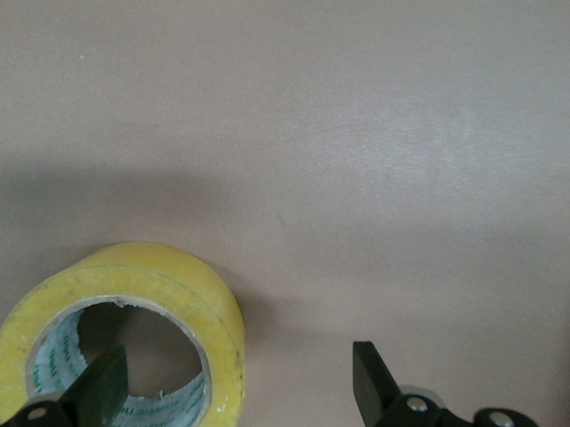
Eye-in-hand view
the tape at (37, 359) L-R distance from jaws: 0.09 metres left
